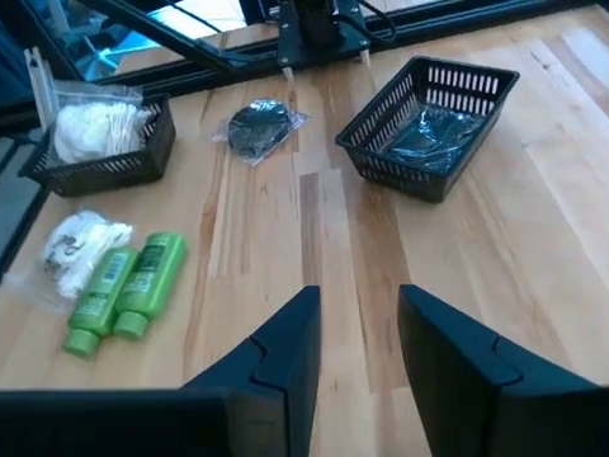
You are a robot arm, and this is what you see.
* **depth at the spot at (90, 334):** 13 inches
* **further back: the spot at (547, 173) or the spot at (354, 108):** the spot at (354, 108)
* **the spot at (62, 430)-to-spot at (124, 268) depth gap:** 13 inches
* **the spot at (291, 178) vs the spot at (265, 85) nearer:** the spot at (291, 178)
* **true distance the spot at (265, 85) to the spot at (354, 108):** 6 inches
